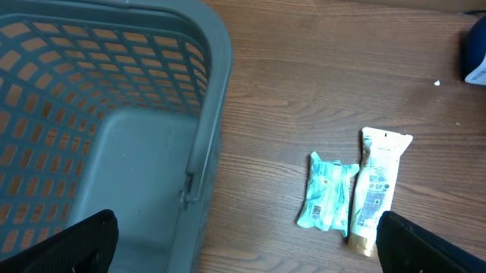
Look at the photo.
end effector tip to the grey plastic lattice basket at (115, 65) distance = 31 cm
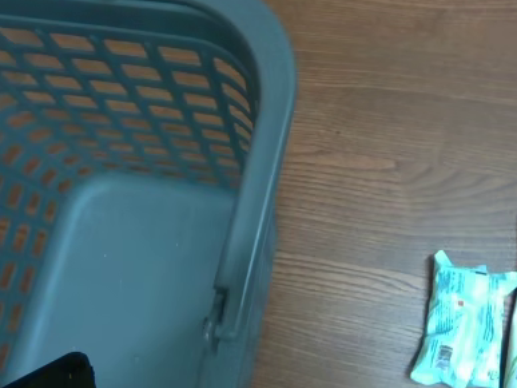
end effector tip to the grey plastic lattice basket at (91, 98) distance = 31 cm
